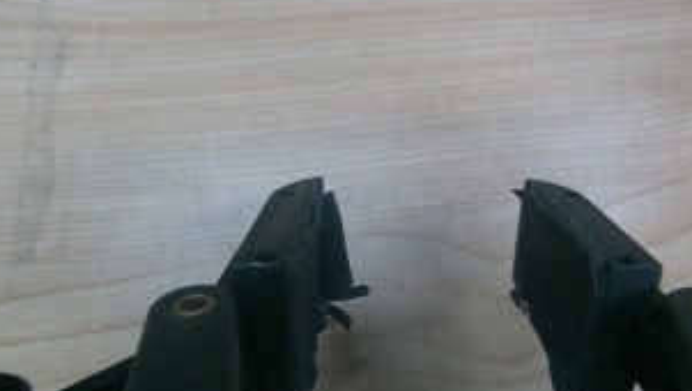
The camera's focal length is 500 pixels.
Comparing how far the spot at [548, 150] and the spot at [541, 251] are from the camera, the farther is the spot at [548, 150].
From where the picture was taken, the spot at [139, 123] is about 0.147 metres away.
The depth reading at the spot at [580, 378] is 0.076 metres.
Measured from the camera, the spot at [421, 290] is 0.123 metres away.
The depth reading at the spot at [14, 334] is 0.123 metres.
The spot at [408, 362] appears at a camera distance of 0.116 metres.
